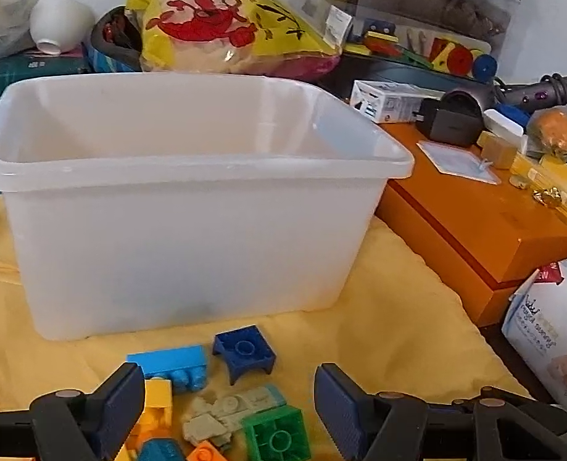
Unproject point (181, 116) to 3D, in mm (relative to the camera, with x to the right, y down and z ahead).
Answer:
(-85, -98, 378)

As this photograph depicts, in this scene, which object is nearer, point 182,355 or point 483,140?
point 182,355

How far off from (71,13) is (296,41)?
31.0 cm

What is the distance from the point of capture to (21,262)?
235 millimetres

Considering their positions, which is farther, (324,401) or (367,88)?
(367,88)

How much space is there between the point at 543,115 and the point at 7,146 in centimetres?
49.7

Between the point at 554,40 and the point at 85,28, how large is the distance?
67.9cm

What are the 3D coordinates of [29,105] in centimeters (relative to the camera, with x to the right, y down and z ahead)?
(-18.9, -9.9, 30.3)

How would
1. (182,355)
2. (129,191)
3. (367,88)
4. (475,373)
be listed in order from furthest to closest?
(367,88)
(475,373)
(182,355)
(129,191)

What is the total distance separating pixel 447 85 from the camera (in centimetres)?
61.0

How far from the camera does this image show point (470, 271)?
392mm

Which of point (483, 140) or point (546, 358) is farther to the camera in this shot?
point (483, 140)

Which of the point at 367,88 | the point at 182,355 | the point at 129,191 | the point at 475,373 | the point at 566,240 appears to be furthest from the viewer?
the point at 367,88

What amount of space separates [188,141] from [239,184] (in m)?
0.16

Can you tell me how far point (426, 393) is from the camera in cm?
29.4

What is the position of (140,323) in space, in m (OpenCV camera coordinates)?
(-0.095, 0.062, 0.294)

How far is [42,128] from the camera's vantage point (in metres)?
0.32

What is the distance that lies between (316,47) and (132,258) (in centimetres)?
40.9

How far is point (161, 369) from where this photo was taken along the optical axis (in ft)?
0.82

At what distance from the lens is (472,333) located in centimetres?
35.3

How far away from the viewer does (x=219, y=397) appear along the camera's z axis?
268mm

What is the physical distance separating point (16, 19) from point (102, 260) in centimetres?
48.9

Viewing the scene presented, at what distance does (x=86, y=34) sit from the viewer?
1.883 ft
